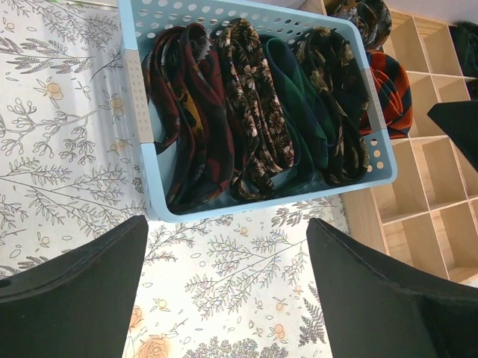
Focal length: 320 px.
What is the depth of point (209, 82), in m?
0.317
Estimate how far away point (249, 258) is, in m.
0.362
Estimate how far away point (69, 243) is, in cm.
28.2
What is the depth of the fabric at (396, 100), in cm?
45.2
